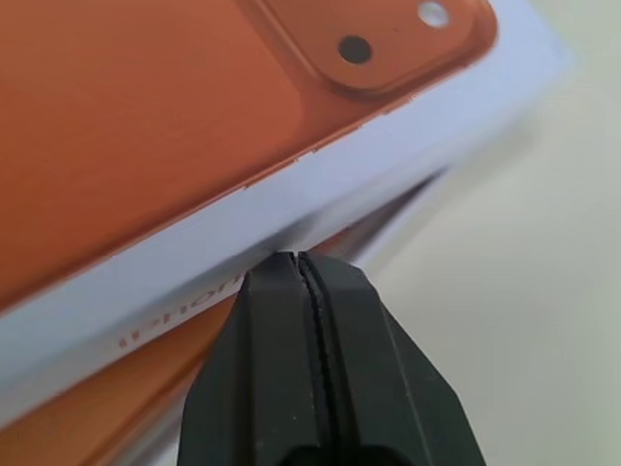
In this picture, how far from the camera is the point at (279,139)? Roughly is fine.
10 centimetres
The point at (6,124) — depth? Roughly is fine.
9 centimetres
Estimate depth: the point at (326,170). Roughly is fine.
10 centimetres
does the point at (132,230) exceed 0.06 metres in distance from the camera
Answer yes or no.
yes
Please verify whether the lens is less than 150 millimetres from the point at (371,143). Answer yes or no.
yes
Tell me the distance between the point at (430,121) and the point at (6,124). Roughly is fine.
7 centimetres
